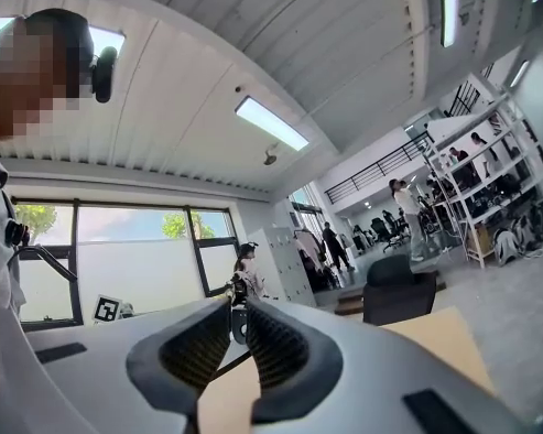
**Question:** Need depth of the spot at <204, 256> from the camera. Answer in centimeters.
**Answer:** 258.5 centimeters

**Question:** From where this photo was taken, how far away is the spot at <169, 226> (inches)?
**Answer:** 90.7 inches

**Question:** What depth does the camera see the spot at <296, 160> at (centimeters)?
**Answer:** 320.8 centimeters

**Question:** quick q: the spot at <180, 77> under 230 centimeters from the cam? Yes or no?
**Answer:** yes

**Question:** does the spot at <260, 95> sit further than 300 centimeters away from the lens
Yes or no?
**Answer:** no

